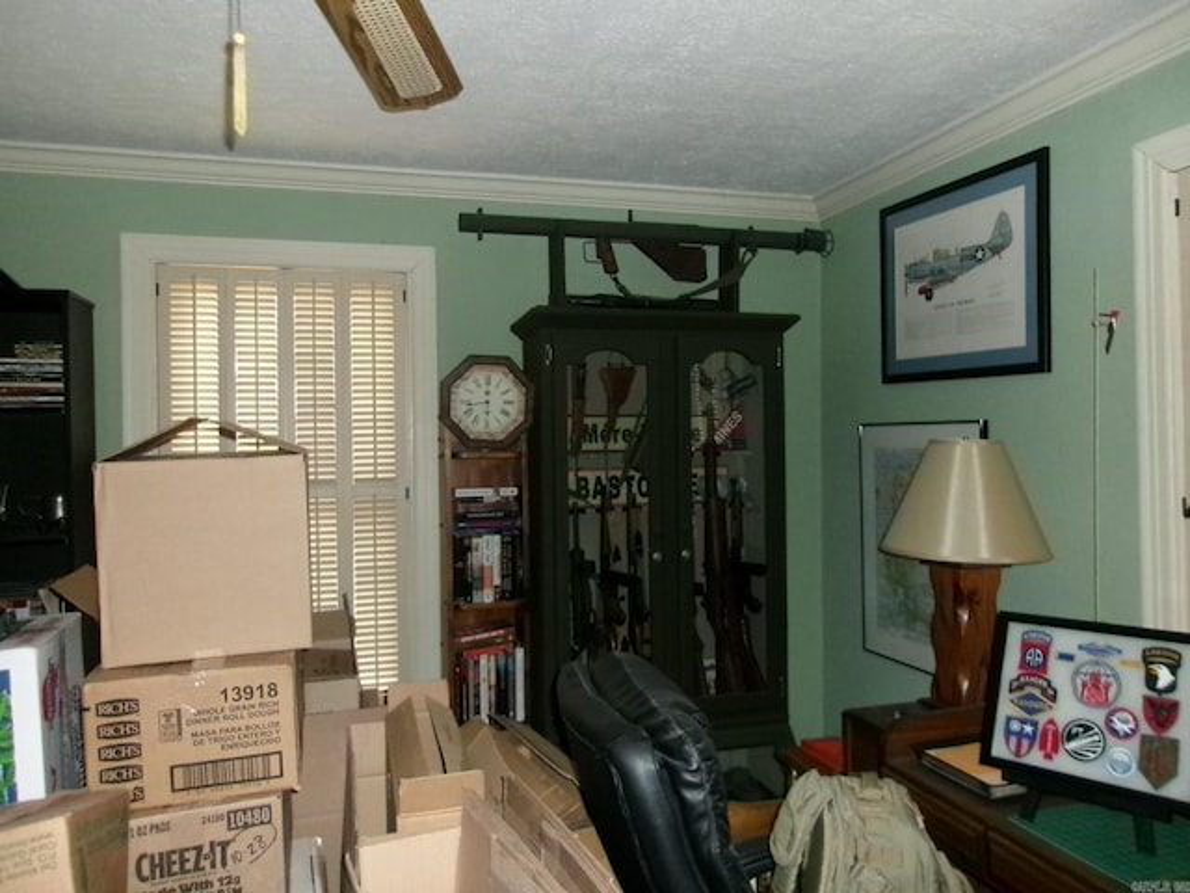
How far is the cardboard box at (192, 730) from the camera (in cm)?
133.6
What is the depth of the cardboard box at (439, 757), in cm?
184.5
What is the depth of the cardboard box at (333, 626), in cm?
240.6
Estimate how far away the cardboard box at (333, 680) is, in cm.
208.4
